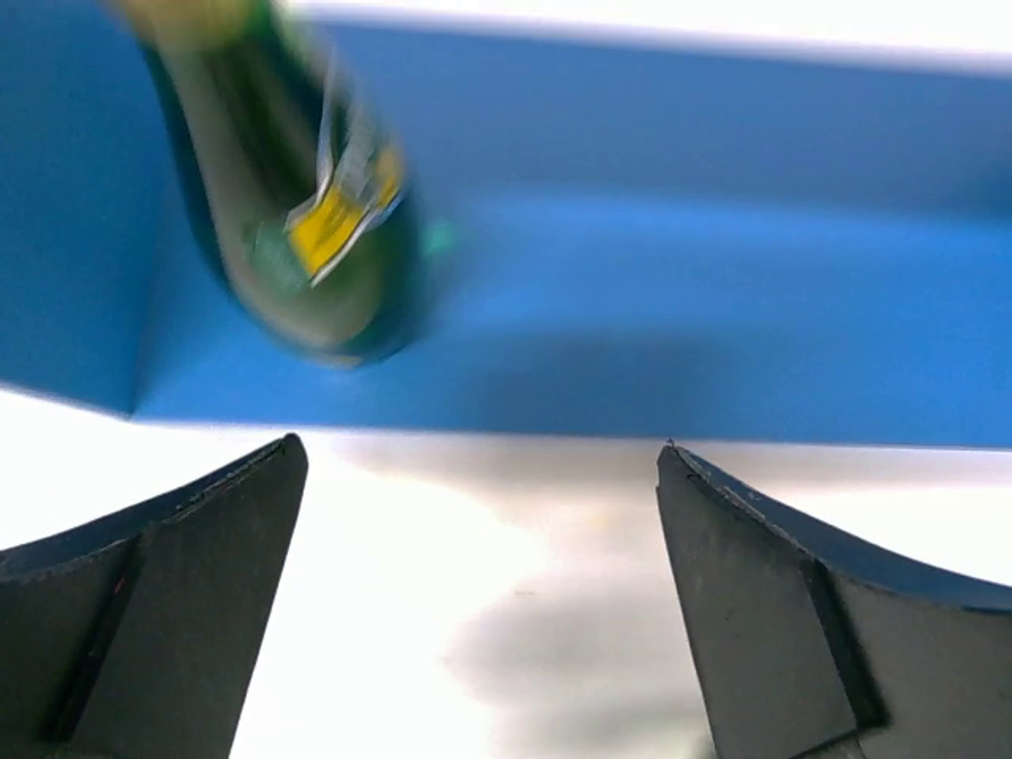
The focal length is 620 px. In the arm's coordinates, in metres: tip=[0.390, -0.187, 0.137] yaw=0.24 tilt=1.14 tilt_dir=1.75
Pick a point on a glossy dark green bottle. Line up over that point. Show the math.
Glossy dark green bottle: pixel (302, 206)
Going straight down, the gripper lands at: (458, 495)
Offset right in the image ≈ -0.045 m
Offset up in the image ≈ 0.057 m
Image right, in the arm's axes = (cos(yaw), sin(yaw)) = (cos(0.24), sin(0.24)) = (0.971, 0.238)
Image up, in the arm's axes = (-sin(yaw), cos(yaw)) = (-0.238, 0.971)
Move = offset right × image right + offset up × image up = -0.045 × (0.971, 0.238) + 0.057 × (-0.238, 0.971) = (-0.057, 0.045) m
Goal = tip + move = (0.390, -0.187) + (-0.057, 0.045) = (0.333, -0.142) m
Distance to move = √((-0.057)² + 0.045²) = 0.073 m
Lined up already (within 0.02 m)? 0.073 ≥ 0.02, so no
